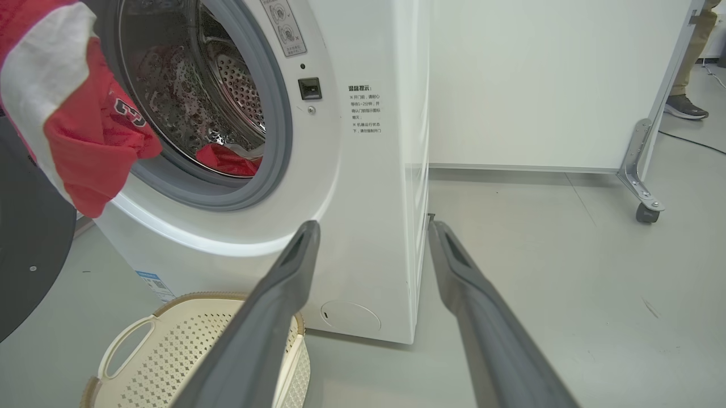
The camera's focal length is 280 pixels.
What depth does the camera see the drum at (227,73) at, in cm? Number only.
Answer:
67.3
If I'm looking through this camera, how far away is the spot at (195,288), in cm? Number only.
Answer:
54.9
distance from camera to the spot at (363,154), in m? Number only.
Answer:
0.296
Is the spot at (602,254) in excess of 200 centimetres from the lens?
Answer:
no
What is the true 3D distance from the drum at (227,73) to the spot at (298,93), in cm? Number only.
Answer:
51.5
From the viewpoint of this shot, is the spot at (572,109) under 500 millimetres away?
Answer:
no
